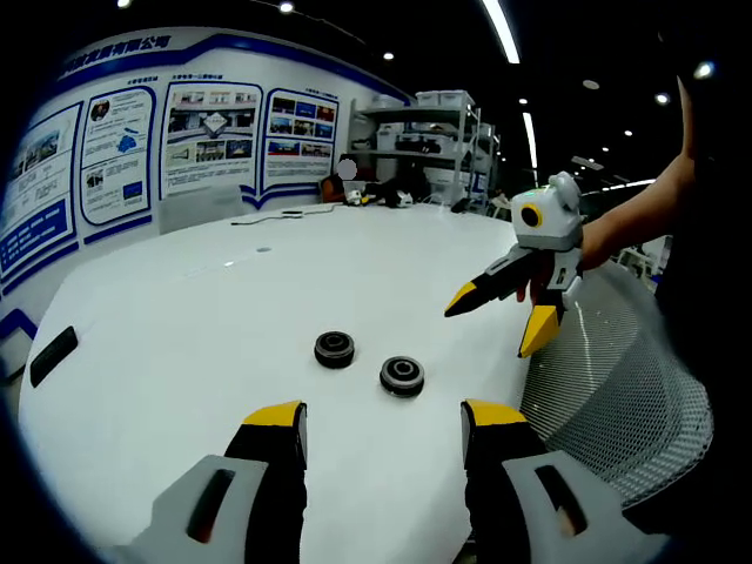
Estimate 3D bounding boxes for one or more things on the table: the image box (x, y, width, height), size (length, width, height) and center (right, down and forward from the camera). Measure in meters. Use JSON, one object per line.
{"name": "black round wheel", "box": [380, 356, 44, 41], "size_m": [0.040, 0.036, 0.021], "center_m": [0.023, 0.092, 0.229]}
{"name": "black round wheel", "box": [314, 331, 41, 38], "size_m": [0.040, 0.035, 0.021], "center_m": [-0.045, 0.075, 0.256]}

